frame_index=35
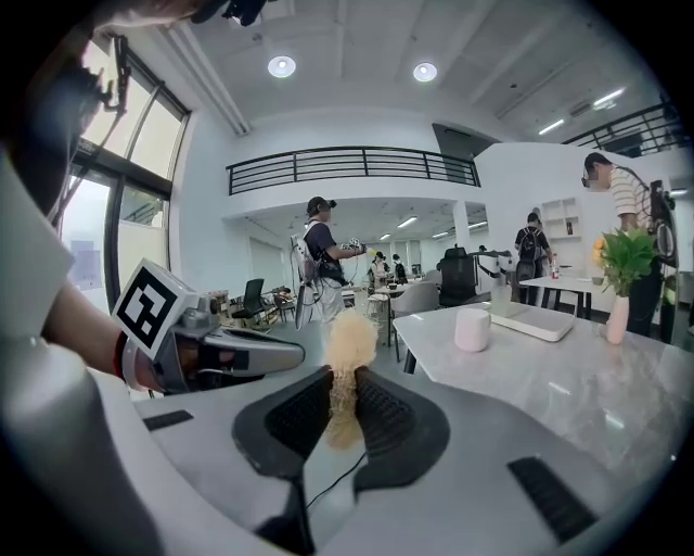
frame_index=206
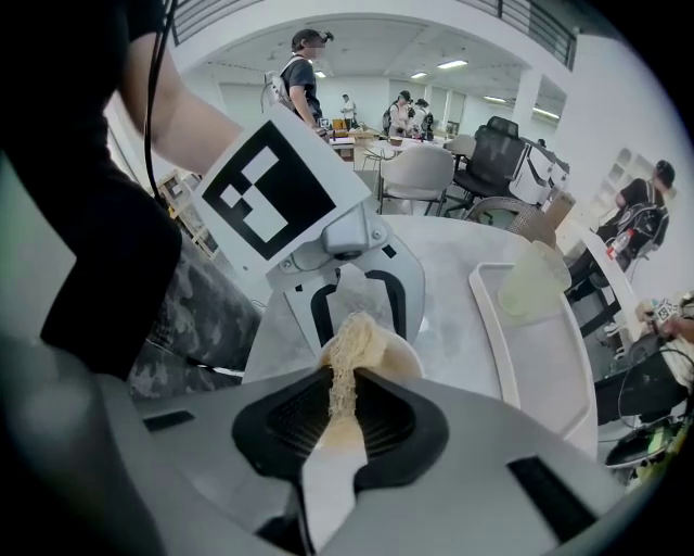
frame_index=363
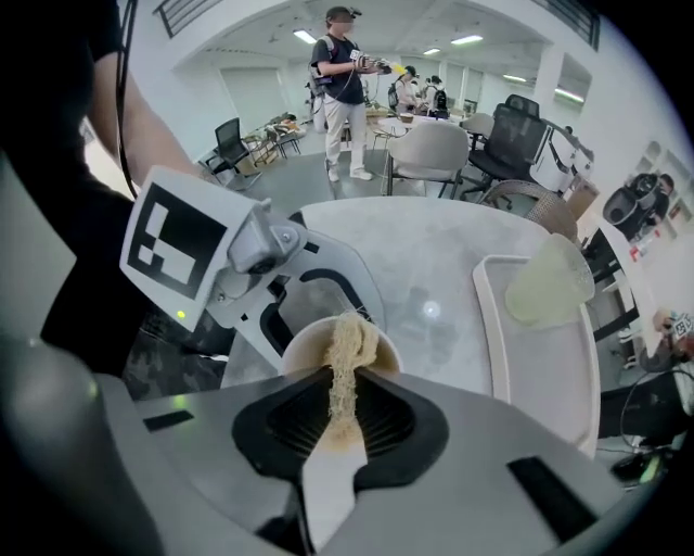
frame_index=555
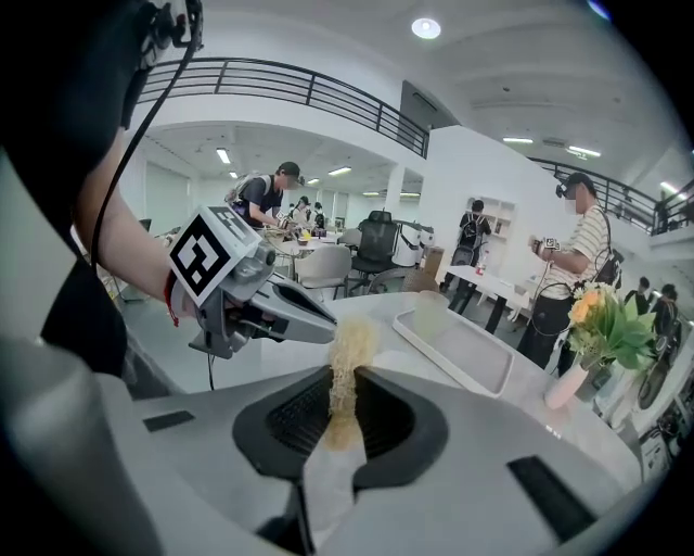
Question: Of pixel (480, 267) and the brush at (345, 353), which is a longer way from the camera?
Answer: Pixel (480, 267)

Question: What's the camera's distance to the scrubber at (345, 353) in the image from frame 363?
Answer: 0.11 meters

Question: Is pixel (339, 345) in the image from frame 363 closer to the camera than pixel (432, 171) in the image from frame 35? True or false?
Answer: True

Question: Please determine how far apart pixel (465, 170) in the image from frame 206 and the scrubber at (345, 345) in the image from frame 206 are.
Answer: 2.18 meters

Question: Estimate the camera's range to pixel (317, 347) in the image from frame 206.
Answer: 0.15 meters

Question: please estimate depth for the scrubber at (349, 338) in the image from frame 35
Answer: 0.11 meters

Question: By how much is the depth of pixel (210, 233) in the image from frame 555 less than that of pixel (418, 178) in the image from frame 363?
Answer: 0.77 meters

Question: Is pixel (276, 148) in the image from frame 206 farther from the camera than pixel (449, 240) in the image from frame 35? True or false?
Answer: False

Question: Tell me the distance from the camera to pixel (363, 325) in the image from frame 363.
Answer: 0.11 meters

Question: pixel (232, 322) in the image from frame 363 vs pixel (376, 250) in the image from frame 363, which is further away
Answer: Pixel (376, 250) in the image from frame 363

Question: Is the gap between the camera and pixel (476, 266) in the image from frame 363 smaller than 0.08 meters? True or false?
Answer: False

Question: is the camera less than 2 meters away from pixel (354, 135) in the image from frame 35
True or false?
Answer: False

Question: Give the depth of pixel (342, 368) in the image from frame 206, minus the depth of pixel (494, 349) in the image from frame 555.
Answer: -0.27 meters

